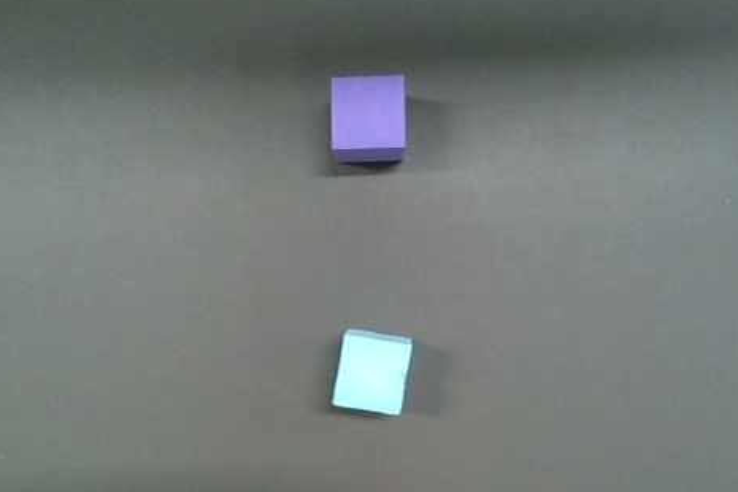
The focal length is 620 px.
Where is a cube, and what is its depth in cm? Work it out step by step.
Pixel: (373, 359)
Endpoints: (366, 409), (378, 334)
Size in the image = sqrt((378 - 366)^2 + (409 - 334)^2) = 76 px
Actual size ≈ 6.9 cm
Depth = focal length * actual size / size in the image = 620 * 6.9 / 76 = 56.3 cm
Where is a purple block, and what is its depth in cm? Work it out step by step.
Pixel: (367, 103)
Endpoints: (367, 76), (370, 161)
Size in the image = sqrt((370 - 367)^2 + (161 - 76)^2) = 85 px
Actual size ≈ 7.0 cm
Depth = focal length * actual size / size in the image = 620 * 7.0 / 85 = 51.1 cm
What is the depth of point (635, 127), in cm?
55.6
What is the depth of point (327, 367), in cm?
58.7
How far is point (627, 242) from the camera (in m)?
0.563
